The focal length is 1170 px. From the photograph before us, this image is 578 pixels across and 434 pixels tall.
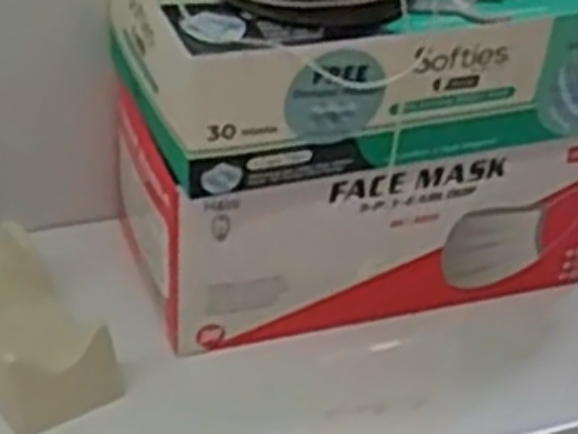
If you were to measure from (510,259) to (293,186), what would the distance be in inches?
4.59

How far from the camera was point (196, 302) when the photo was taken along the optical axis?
0.471 m

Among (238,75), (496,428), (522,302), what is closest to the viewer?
(238,75)

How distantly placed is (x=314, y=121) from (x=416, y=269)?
4.06 inches

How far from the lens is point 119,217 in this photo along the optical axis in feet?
1.780

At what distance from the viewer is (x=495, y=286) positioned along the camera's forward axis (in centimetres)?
52.1

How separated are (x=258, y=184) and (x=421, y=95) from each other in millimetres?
69

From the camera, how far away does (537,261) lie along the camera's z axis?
20.59 inches

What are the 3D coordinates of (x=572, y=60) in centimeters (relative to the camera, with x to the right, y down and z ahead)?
(10.9, -6.0, 45.4)

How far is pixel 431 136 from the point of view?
453 mm

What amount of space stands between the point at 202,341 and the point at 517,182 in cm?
14.7

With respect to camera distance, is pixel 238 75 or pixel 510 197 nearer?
pixel 238 75

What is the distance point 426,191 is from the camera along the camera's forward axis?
0.474 metres

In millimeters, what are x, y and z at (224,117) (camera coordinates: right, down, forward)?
(-23, -35, 414)

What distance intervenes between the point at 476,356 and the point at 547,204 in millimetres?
72

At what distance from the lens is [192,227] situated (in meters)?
0.448

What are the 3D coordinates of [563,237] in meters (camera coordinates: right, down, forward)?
(0.122, 0.009, 0.520)

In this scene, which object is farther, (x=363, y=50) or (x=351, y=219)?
(x=351, y=219)

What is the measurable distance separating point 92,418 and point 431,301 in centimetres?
15.7

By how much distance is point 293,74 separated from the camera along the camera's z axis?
1.344ft

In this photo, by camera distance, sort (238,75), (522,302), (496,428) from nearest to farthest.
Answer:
(238,75)
(496,428)
(522,302)

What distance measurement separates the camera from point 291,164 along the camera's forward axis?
43.8 cm

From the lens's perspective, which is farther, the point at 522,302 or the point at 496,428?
the point at 522,302
